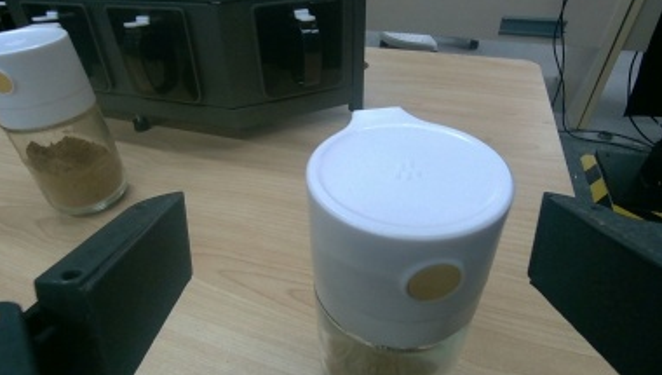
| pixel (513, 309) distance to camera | 20.3 cm |
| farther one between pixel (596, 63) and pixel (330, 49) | Pixel (596, 63) |
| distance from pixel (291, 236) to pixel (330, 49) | 15.9 cm |
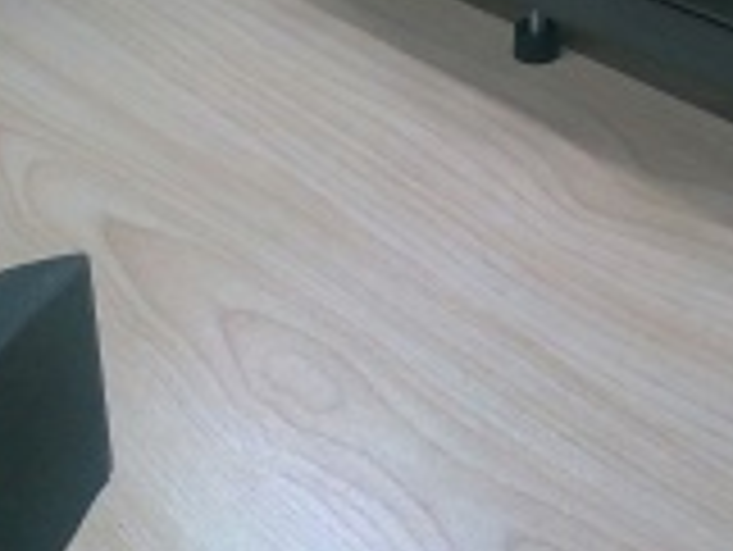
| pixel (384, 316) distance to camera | 19.3 cm |
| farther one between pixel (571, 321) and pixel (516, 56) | Pixel (516, 56) |
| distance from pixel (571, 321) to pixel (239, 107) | 10.9 cm |
